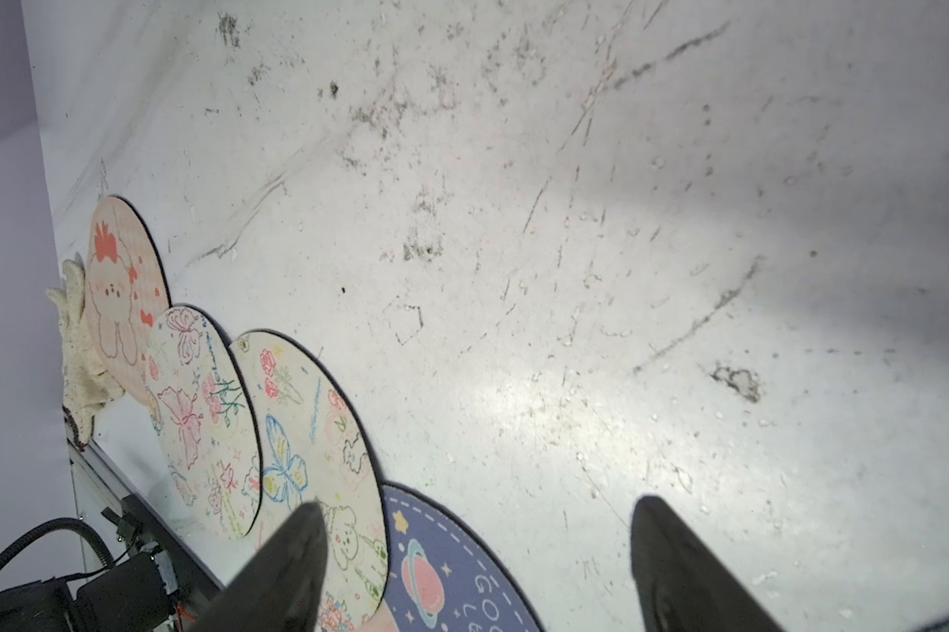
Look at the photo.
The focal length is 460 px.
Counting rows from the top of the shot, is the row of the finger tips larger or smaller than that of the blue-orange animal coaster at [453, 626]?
smaller
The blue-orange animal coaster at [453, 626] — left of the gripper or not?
yes
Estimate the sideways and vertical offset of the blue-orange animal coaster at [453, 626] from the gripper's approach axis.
11 mm left, 158 mm down
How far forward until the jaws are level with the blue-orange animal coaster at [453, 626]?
64 mm
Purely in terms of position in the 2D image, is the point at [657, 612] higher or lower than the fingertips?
lower
